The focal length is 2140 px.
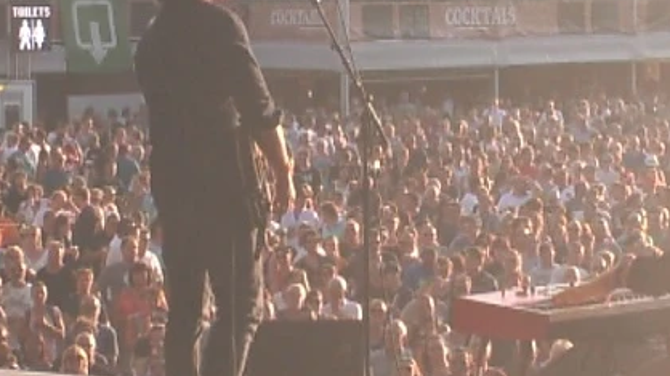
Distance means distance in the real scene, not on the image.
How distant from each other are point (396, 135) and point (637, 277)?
17.0 meters

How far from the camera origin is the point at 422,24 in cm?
3107

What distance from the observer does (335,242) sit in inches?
569

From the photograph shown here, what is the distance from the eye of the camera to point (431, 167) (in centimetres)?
2031

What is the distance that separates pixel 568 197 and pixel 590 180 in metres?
1.67

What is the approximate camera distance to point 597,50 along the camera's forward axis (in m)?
33.4

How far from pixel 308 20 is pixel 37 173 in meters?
10.6

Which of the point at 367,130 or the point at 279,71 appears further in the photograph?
the point at 279,71

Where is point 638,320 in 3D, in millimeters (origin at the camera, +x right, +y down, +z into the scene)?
(849, 372, 5967)

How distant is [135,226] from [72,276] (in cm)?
62

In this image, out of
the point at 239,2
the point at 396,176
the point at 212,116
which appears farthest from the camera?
the point at 239,2

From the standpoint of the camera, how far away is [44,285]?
1346 centimetres

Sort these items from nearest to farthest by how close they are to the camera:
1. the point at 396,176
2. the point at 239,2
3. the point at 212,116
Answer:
1. the point at 212,116
2. the point at 396,176
3. the point at 239,2

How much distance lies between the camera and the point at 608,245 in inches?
576

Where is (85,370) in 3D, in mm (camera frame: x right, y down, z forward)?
(-1292, 948, 11168)

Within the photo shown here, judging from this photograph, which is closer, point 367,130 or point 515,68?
point 367,130

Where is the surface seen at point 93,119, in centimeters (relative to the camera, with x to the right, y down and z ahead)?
(-288, -82, 2576)

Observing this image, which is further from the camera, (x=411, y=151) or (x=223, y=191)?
(x=411, y=151)

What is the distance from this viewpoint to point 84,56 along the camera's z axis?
97.9 feet

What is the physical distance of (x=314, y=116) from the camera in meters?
25.5

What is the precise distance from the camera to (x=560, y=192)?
59.7 feet

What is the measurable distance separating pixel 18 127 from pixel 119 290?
8974mm

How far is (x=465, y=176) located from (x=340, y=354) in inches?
483
